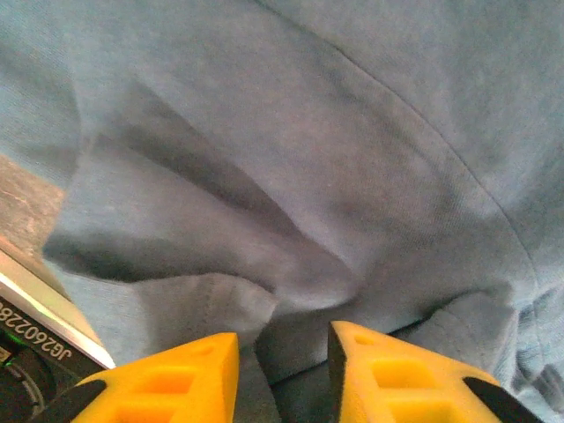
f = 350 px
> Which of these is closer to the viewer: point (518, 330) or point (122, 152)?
point (122, 152)
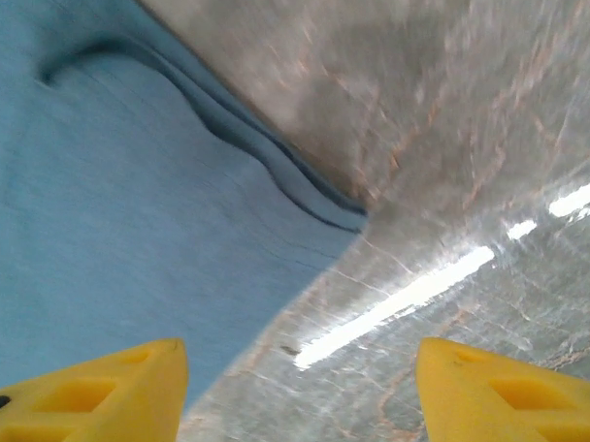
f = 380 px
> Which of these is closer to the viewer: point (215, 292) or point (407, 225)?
point (407, 225)
